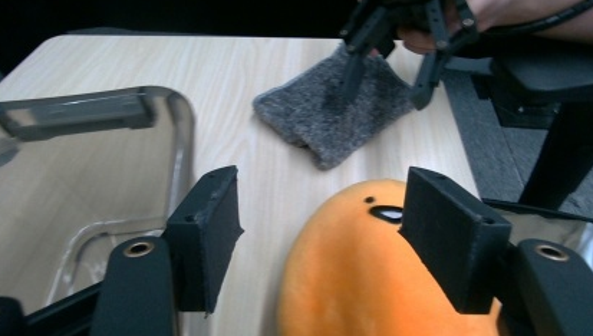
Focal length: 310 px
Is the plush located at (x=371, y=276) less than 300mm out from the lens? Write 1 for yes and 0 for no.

1

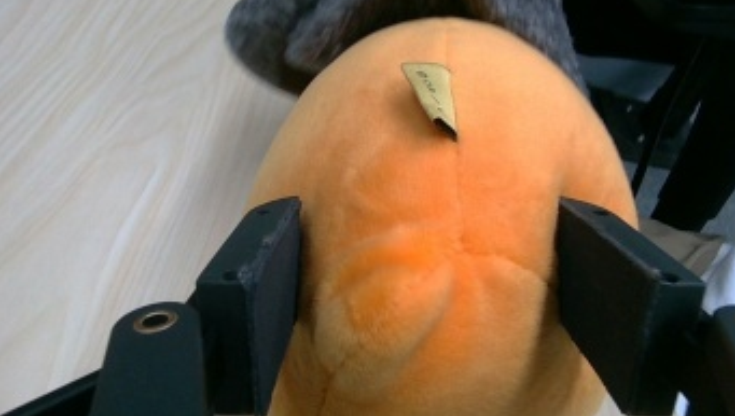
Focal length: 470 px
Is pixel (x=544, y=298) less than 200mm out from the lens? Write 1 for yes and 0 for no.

1

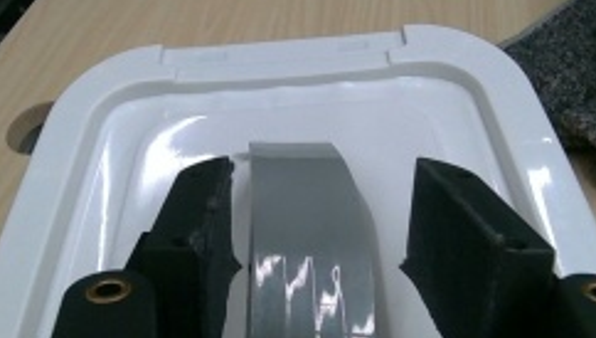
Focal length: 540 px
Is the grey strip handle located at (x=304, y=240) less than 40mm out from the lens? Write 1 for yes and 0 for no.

0

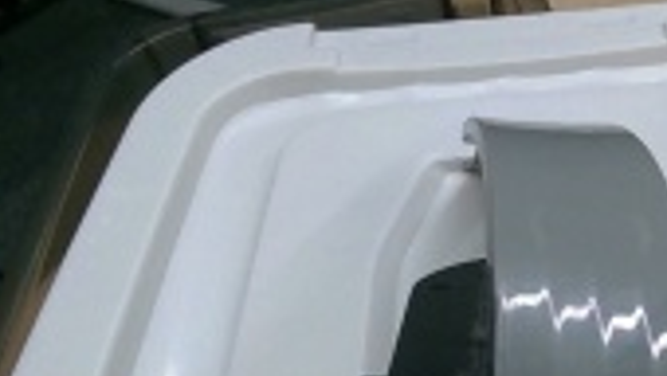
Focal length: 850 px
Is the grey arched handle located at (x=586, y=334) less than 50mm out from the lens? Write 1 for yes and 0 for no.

0

